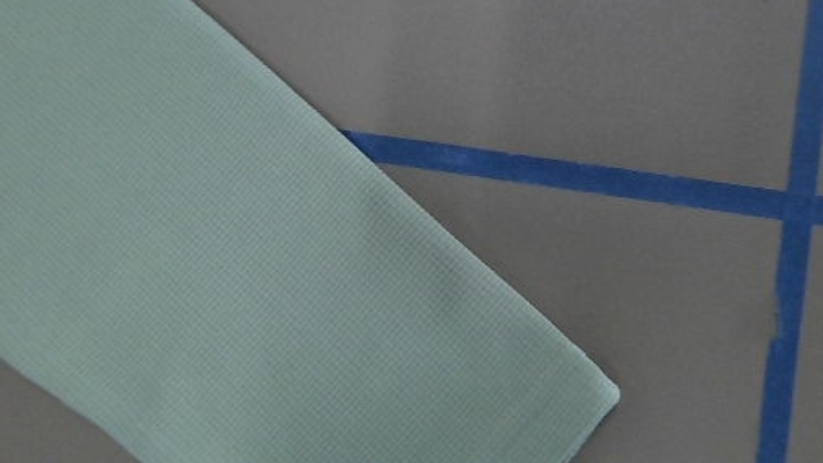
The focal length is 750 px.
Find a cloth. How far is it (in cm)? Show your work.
Pixel: (222, 286)
Edges: (66, 404), (317, 112)
Apparent span = sqrt((317 - 66)**2 + (404 - 112)**2) = 385 px
Actual span ~ 13.6 cm
Depth = focal length * actual span / apparent span = 750 * 13.6 / 385 = 26.5 cm
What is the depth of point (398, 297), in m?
0.265
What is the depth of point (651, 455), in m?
0.256
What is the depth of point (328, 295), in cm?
26.6
